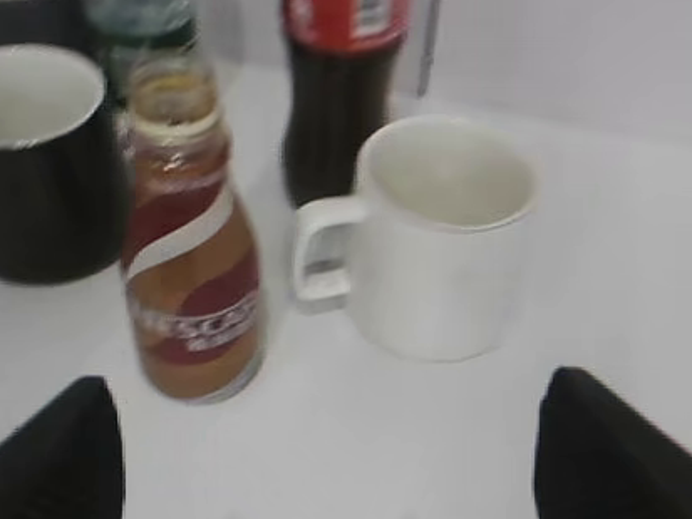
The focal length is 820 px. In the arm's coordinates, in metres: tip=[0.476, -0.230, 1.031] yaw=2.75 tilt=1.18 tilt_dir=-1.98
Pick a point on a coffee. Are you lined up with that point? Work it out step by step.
Coffee: pixel (190, 255)
Spot straight below the gripper: below the image
Offset right in the image: about -0.043 m
Offset up in the image: about 0.131 m
Image right, in the arm's axes = (cos(yaw), sin(yaw)) = (cos(2.75), sin(2.75)) = (-0.924, 0.382)
Image up, in the arm's axes = (-sin(yaw), cos(yaw)) = (-0.382, -0.924)
Move = offset right * image right + offset up * image up = -0.043 * (-0.924, 0.382) + 0.131 * (-0.382, -0.924) = (-0.010, -0.137) m
New position = tip + move = (0.476, -0.230) + (-0.010, -0.137) = (0.466, -0.367) m
Distance to move = sqrt((-0.010)^2 + (-0.137)^2) = 0.137 m
Lined up (within 0.02 m)? 0.137 >= 0.02, so no
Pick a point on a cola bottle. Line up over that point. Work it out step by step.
Cola bottle: pixel (342, 37)
Spot straight below the gripper: below the image
Offset right in the image: about 0.011 m
Offset up in the image: about 0.249 m
Image right, in the arm's axes = (cos(yaw), sin(yaw)) = (cos(2.75), sin(2.75)) = (-0.924, 0.382)
Image up, in the arm's axes = (-sin(yaw), cos(yaw)) = (-0.382, -0.924)
Move = offset right * image right + offset up * image up = 0.011 * (-0.924, 0.382) + 0.249 * (-0.382, -0.924) = (-0.105, -0.226) m
New position = tip + move = (0.476, -0.230) + (-0.105, -0.226) = (0.371, -0.456) m
Distance to move = sqrt((-0.105)^2 + (-0.226)^2) = 0.249 m
Lined up to begin with (within 0.02 m)? 0.249 >= 0.02, so no
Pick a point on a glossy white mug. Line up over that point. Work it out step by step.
Glossy white mug: pixel (444, 238)
Spot straight below the gripper: below the image
Offset right in the image: about 0.049 m
Offset up in the image: about 0.157 m
Image right, in the arm's axes = (cos(yaw), sin(yaw)) = (cos(2.75), sin(2.75)) = (-0.924, 0.382)
Image up, in the arm's axes = (-sin(yaw), cos(yaw)) = (-0.382, -0.924)
Move = offset right * image right + offset up * image up = 0.049 * (-0.924, 0.382) + 0.157 * (-0.382, -0.924) = (-0.105, -0.126) m
New position = tip + move = (0.476, -0.230) + (-0.105, -0.126) = (0.371, -0.356) m
Distance to move = sqrt((-0.105)^2 + (-0.126)^2) = 0.164 m
Lined up to begin with (within 0.02 m)? 0.164 >= 0.02, so no
